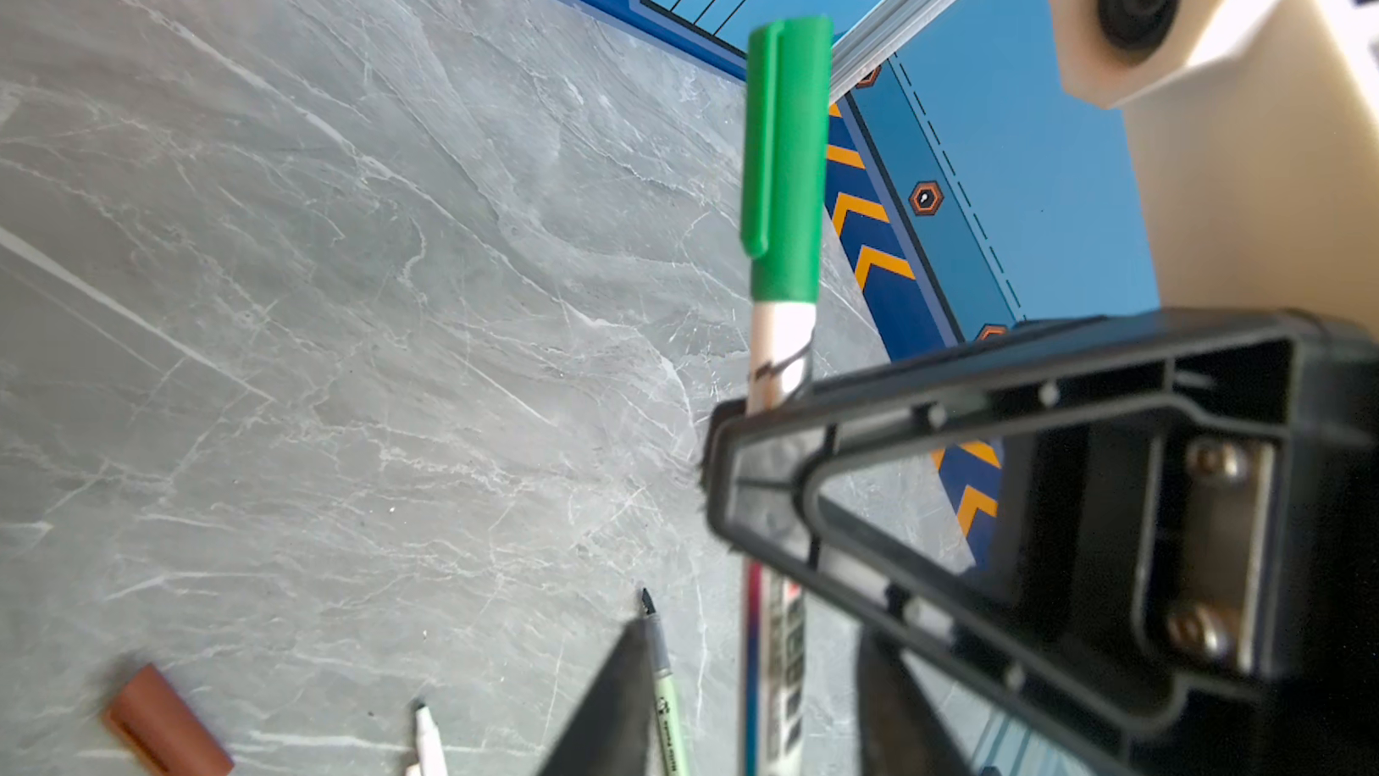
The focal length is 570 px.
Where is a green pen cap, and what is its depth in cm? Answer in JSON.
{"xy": [789, 49], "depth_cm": 8.4}
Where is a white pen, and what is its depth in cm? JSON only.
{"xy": [428, 741], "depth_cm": 22.7}
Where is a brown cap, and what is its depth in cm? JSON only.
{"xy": [151, 720], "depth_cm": 17.7}
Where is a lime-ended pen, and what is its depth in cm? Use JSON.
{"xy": [676, 766], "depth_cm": 29.8}
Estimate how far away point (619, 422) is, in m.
0.368
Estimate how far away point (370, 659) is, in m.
0.230
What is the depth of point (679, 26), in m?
0.651
